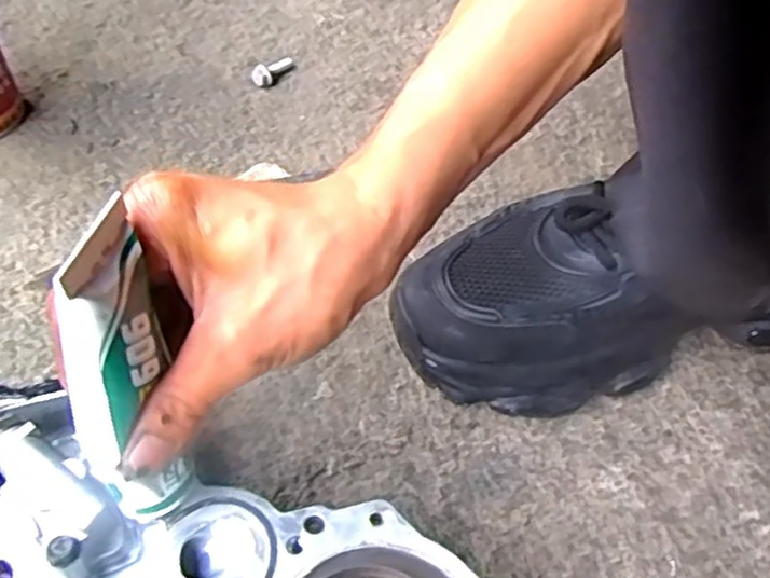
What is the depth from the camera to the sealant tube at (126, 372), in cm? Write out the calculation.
Edge pixels: (103, 206), (153, 519)
True span parallel to the image plane: about 10.6 cm
Span in the image = sqrt((153 - 103)^2 + (519 - 206)^2) = 317 px
Focal length: about 740 px
Depth = focal length * true span / span in the image = 740 * 10.6 / 317 = 24.7 cm
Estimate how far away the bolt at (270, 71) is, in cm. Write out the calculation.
Edge pixels: (250, 77), (295, 66)
True span parallel to the image plane: about 3.4 cm
Span in the image = sqrt((295 - 250)^2 + (77 - 66)^2) = 46 px
Depth = focal length * true span / span in the image = 740 * 3.4 / 46 = 54.7 cm
